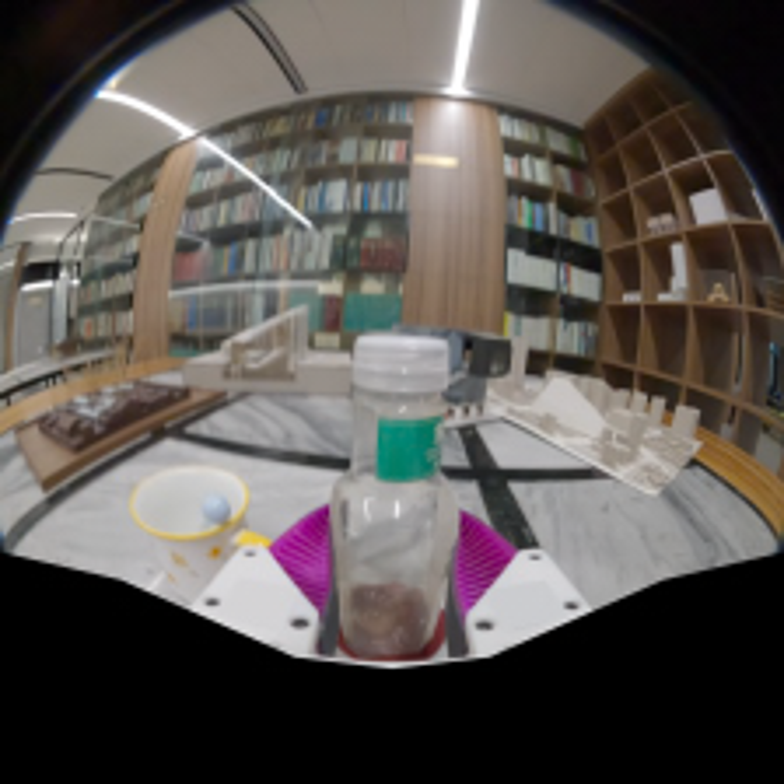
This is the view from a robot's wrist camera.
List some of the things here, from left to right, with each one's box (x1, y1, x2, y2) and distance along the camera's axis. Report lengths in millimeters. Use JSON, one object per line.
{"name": "white cup", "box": [130, 466, 248, 602], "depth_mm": 187}
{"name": "wooden bookshelf", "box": [168, 94, 413, 357], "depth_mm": 1975}
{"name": "white architectural model", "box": [182, 304, 350, 396], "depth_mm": 832}
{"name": "light blue ball", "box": [203, 494, 231, 525], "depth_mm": 155}
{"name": "book", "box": [322, 294, 343, 332], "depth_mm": 2283}
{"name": "book", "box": [329, 234, 346, 270], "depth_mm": 2186}
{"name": "book", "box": [340, 136, 360, 164], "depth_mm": 1937}
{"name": "white architectural model", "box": [486, 371, 700, 494], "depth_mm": 503}
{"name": "wooden bookshelf", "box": [497, 108, 626, 374], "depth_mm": 1867}

